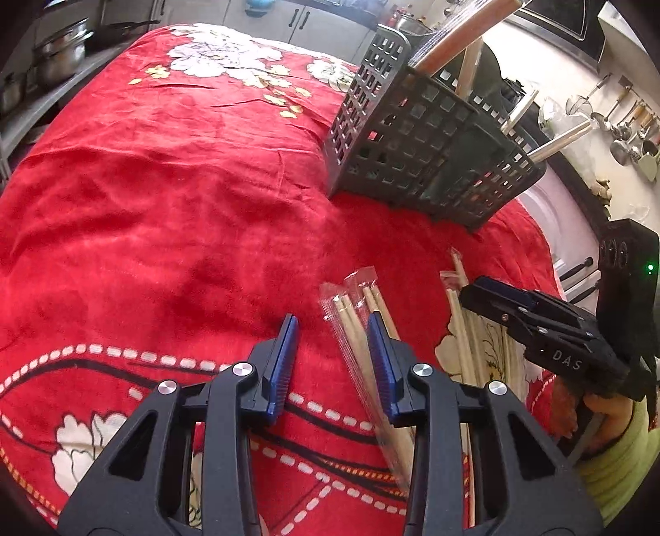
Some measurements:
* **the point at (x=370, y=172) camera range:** 17 cm
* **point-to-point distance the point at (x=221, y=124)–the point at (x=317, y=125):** 9 cm
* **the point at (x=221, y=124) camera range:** 16 cm
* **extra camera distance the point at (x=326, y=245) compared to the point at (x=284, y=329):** 4 cm
